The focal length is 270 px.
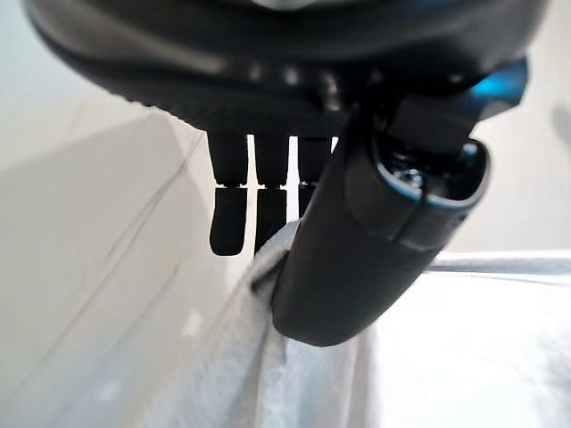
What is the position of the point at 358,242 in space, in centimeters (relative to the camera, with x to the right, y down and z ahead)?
(1.4, 0.4, 6.4)

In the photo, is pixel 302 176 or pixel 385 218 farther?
pixel 302 176

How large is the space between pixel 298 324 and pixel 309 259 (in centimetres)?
2.9

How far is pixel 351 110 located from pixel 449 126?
0.067 ft

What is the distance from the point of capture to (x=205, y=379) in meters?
0.120

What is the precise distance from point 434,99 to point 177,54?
4.7 cm

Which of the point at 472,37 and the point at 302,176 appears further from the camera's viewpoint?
the point at 302,176

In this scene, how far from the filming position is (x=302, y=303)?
0.084 m

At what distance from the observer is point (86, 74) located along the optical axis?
54 millimetres

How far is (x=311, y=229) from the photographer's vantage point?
0.069m

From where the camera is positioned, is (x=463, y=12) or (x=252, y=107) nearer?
(x=463, y=12)

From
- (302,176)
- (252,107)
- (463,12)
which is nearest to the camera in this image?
(463,12)

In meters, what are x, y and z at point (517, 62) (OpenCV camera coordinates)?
(0.040, -0.030, 0.049)

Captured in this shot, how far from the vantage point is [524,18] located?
0.044 m

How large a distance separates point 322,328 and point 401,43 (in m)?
0.077

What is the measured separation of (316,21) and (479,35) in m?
0.026

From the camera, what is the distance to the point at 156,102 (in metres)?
0.061

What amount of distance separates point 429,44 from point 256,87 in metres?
0.031

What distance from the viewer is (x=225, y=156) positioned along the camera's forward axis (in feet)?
0.419

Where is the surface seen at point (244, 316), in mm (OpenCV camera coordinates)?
(-20, 35, 102)

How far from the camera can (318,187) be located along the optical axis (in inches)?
2.61

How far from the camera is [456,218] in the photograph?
2.17 inches

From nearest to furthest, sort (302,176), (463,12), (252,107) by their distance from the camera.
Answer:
(463,12) < (252,107) < (302,176)
